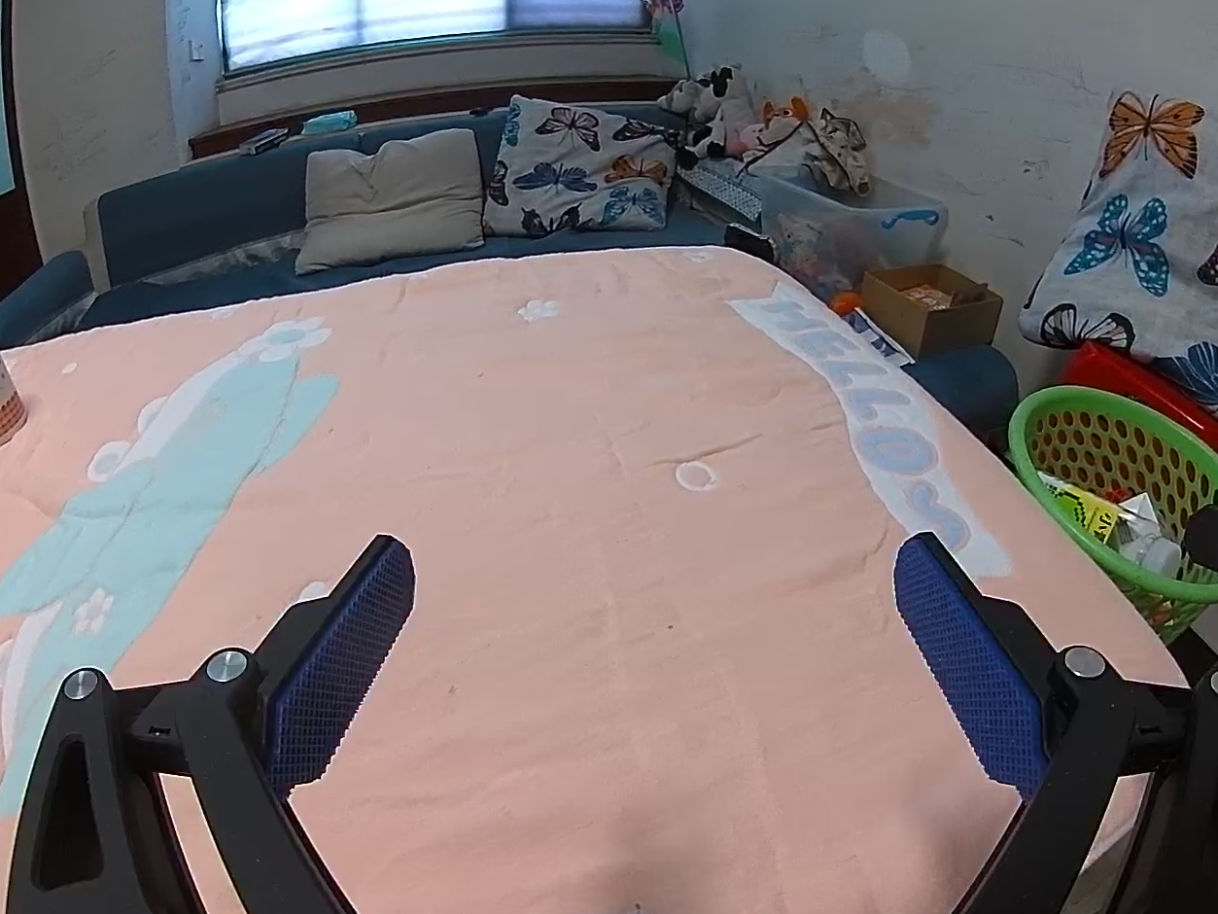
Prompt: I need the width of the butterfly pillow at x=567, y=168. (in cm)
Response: 56.9 cm

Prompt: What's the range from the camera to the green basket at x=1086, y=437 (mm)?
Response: 473 mm

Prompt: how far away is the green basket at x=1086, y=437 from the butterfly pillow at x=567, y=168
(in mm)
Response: 1674 mm

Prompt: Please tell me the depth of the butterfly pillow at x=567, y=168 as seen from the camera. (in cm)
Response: 182.1 cm

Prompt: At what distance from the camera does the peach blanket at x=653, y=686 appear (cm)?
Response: 23.6 cm

